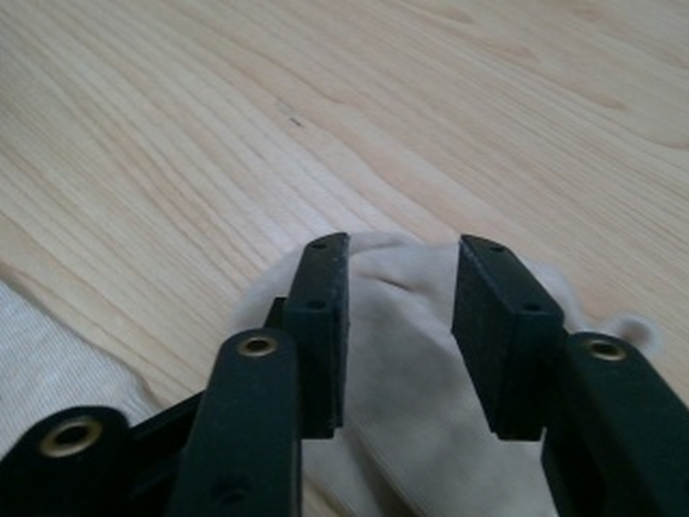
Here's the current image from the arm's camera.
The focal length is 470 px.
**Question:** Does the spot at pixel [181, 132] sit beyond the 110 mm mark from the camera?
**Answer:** yes

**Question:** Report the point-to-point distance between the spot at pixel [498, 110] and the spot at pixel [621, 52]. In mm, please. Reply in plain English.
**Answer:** About 89 mm.

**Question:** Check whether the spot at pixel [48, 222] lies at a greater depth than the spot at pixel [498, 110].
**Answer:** no

